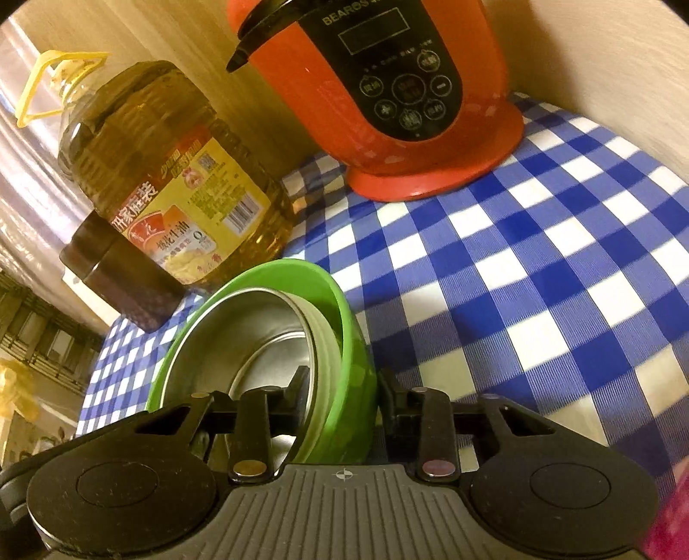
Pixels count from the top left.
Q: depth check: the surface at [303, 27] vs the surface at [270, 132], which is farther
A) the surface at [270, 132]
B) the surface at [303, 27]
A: A
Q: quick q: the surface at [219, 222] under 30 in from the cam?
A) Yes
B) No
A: A
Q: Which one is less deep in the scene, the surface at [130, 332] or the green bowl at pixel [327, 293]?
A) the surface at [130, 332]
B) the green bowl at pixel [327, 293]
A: B
